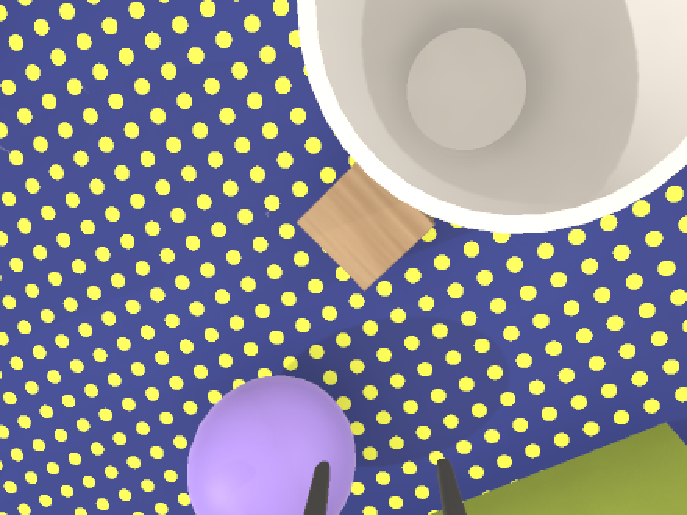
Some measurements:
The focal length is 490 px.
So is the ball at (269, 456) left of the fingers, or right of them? Left.
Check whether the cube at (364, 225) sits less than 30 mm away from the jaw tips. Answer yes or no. No.
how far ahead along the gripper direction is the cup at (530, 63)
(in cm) 9.2 cm.
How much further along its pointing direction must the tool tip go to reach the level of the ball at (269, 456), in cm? 3.6 cm.
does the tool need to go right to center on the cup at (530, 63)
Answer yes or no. Yes.
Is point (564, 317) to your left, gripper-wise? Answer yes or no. No.
